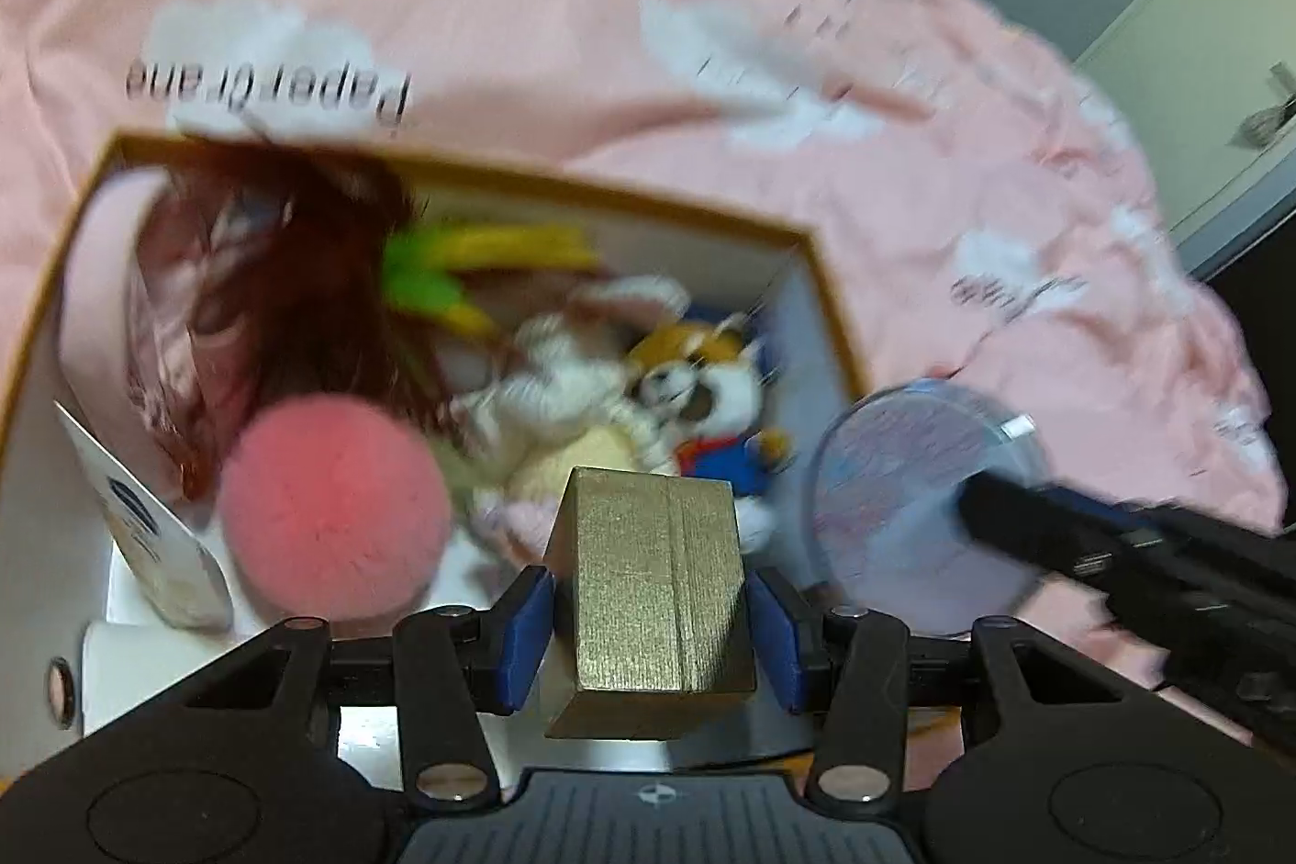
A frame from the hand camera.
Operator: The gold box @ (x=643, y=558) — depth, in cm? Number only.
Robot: 13.6
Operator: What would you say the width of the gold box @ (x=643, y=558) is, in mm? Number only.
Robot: 37
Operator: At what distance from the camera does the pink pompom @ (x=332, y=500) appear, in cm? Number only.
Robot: 20.1
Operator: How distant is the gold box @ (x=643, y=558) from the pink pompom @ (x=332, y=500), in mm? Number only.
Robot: 120
